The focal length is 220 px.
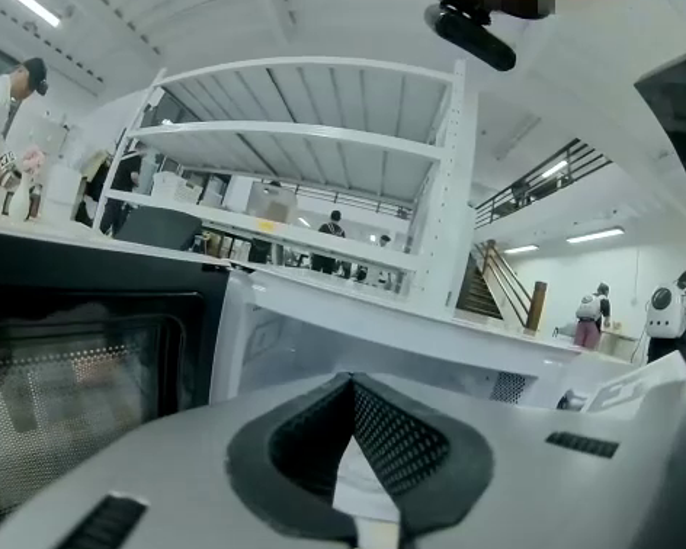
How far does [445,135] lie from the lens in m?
0.707

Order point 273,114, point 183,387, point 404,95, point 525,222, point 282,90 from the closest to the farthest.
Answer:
point 183,387 < point 404,95 < point 282,90 < point 273,114 < point 525,222

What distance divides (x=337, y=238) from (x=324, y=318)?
587 millimetres

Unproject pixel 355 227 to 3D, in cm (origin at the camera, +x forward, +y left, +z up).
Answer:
(524.9, -29.9, 115.4)

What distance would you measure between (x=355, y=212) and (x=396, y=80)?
449.8 cm

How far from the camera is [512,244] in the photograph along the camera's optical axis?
4.735 meters

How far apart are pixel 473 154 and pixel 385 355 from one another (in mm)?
1283

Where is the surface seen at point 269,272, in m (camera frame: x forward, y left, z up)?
(0.173, 0.059, 0.002)

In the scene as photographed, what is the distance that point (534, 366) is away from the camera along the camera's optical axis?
0.481 ft

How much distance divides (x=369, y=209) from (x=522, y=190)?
11.855 feet

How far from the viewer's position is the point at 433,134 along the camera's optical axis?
1.044 meters

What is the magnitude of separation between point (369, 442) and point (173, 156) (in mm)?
1972

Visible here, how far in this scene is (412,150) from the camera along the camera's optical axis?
70.1 cm

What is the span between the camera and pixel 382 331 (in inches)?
6.48

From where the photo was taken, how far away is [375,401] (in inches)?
3.42

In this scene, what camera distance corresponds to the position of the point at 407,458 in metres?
0.067

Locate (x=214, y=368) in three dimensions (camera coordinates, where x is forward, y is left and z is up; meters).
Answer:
(0.171, 0.114, -0.083)

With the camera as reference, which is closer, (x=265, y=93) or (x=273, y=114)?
(x=265, y=93)

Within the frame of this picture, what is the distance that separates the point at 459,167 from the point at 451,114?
48.4 centimetres

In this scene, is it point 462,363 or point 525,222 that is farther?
point 525,222

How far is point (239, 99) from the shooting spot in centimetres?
114.0

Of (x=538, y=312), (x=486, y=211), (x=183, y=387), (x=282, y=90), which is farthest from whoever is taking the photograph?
(x=486, y=211)

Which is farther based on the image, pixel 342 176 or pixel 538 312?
pixel 538 312
